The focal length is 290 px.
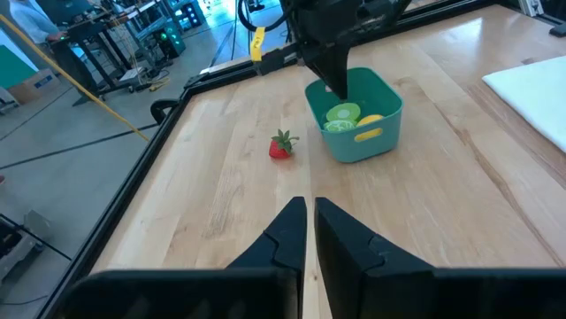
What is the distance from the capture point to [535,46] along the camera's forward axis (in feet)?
1.41

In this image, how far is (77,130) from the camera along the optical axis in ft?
11.08

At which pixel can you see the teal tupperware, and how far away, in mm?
(382, 133), 333 mm

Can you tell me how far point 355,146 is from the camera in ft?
1.13

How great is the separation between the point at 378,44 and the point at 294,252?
645mm

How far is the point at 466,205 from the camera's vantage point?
0.898 ft

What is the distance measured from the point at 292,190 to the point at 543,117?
0.29 metres

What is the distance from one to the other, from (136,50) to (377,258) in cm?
447.0

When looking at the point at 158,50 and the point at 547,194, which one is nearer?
the point at 547,194

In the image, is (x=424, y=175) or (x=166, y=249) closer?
(x=424, y=175)

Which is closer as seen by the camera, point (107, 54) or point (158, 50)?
point (107, 54)

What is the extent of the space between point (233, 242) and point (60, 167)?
3.14 m

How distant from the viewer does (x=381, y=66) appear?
537 millimetres

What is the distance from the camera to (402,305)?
4.4cm

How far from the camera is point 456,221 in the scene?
0.868 ft

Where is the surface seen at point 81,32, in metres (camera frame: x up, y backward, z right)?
(1.530, -3.335, -2.393)

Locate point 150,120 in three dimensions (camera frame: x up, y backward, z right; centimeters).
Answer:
(41.7, -286.5, -135.0)

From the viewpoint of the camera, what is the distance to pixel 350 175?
0.35 meters
